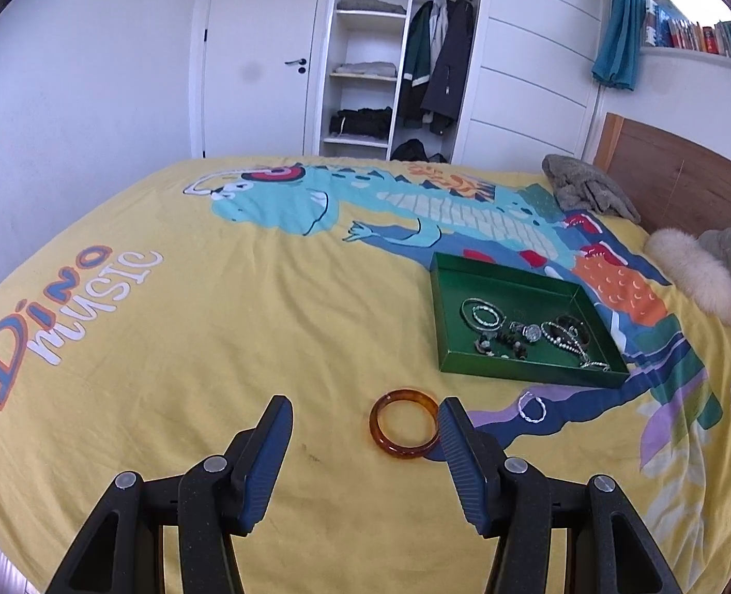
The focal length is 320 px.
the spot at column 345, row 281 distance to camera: 46.5 centimeters.
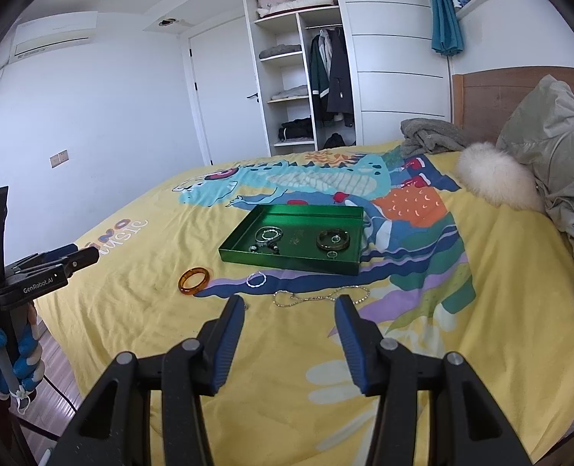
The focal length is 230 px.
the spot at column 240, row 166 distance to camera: 124.4 centimeters.
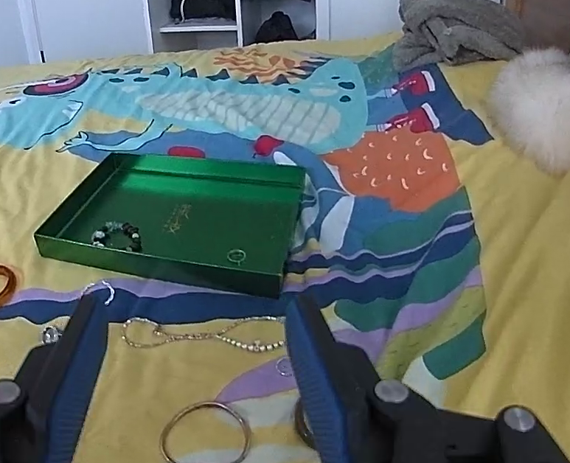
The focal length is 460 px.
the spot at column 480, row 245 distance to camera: 42.2 centimeters.
